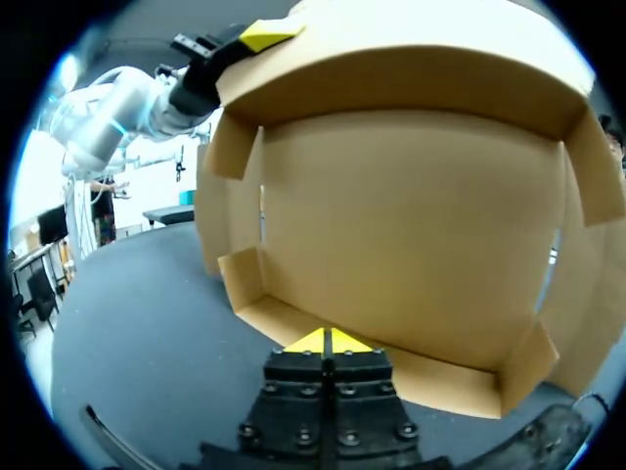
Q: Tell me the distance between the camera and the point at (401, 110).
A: Around 8.1 cm.
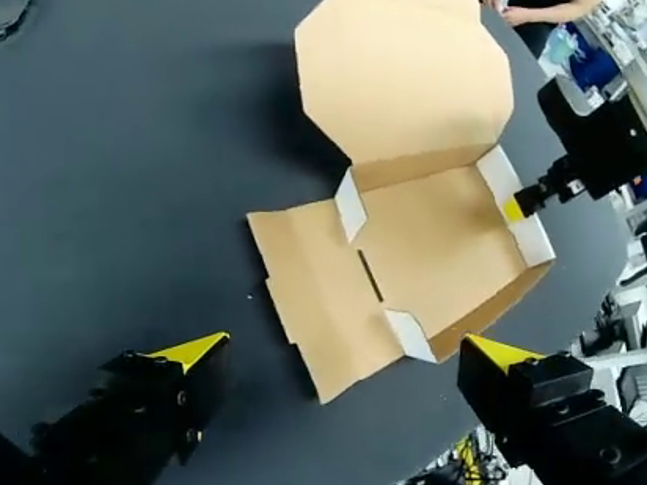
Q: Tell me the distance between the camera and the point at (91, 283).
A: Around 18.3 cm.
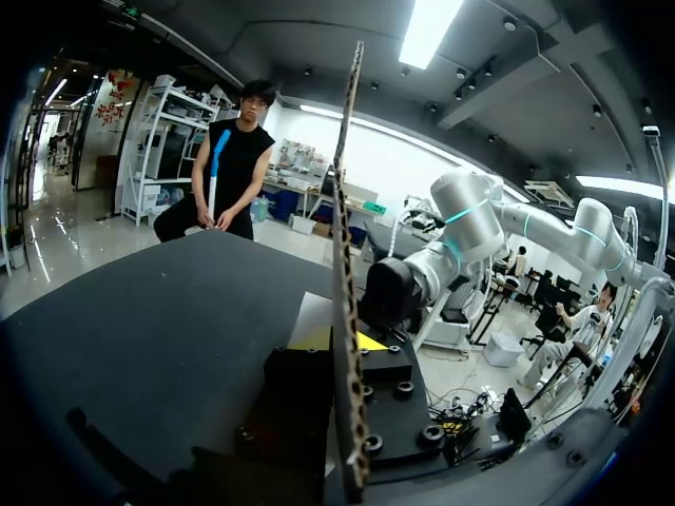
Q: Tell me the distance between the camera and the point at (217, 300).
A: Around 36.7 cm.
